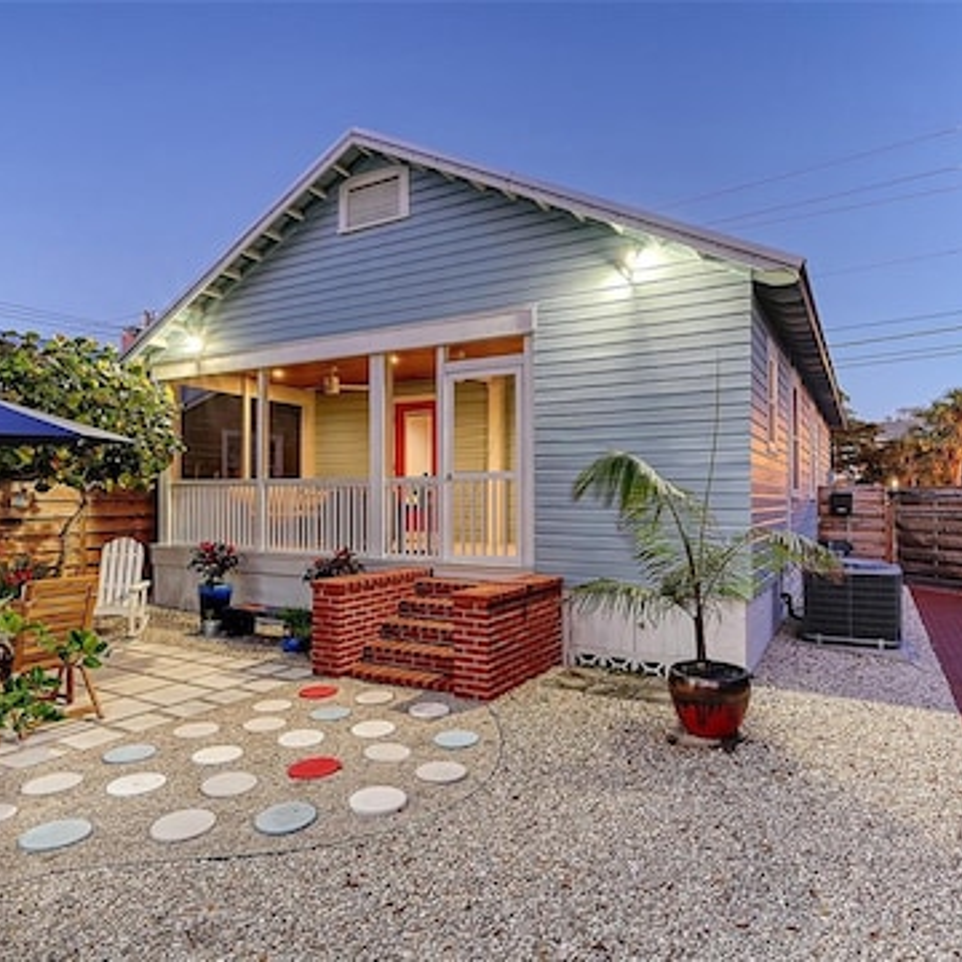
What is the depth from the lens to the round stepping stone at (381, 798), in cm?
382.8
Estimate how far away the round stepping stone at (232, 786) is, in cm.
406.2
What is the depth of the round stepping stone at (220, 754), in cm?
453.7
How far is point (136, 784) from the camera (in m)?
4.07
